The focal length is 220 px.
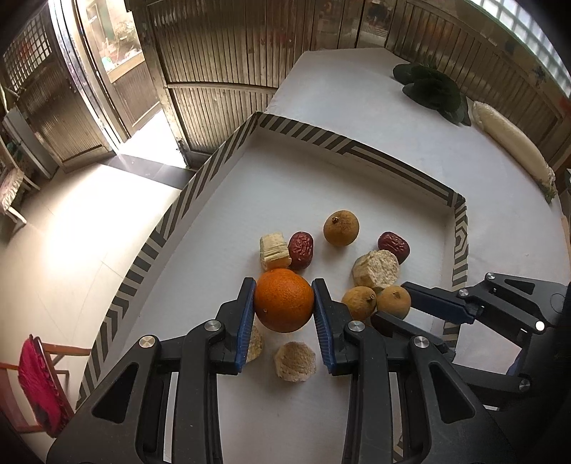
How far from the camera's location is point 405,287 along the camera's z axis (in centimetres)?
12.9

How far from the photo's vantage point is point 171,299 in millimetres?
145

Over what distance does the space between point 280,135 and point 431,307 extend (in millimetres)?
195

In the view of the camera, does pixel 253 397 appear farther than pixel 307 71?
No

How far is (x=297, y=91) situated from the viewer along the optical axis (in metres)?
0.282

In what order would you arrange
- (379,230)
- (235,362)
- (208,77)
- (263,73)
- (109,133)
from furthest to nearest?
1. (109,133)
2. (208,77)
3. (263,73)
4. (379,230)
5. (235,362)

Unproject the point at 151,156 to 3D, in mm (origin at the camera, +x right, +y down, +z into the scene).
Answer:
(-921, -536, 1282)

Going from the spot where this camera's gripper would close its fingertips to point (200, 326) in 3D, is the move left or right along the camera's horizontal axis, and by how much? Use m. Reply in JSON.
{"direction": "left", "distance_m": 0.032}

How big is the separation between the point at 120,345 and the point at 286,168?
0.212 meters

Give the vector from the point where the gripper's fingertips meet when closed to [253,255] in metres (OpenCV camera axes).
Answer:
(-0.022, -0.018, 0.033)

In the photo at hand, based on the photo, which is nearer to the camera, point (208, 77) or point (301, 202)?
point (301, 202)

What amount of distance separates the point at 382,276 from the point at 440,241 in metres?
0.090

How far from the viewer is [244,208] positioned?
180mm

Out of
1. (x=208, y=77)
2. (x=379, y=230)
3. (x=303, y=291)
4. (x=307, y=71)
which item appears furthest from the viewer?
(x=208, y=77)

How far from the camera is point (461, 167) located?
0.726 feet

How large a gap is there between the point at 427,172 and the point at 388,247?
134 millimetres

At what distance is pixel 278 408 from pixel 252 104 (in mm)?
856

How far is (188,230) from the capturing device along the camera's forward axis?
170mm

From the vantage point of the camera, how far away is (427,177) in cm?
16.3

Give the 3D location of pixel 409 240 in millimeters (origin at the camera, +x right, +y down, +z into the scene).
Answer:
(112, 6, 170)

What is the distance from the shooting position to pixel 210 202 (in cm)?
18.2

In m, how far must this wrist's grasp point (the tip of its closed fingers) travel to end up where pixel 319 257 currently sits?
0.046

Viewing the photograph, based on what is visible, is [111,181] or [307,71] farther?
[111,181]

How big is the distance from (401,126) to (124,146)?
75.28 inches

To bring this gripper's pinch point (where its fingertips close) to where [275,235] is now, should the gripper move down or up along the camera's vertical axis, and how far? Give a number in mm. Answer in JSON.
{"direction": "up", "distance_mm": 33}

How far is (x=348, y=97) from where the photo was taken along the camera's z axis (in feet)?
0.888

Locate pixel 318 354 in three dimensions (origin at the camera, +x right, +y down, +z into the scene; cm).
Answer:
(2.4, 8.3, 13.3)
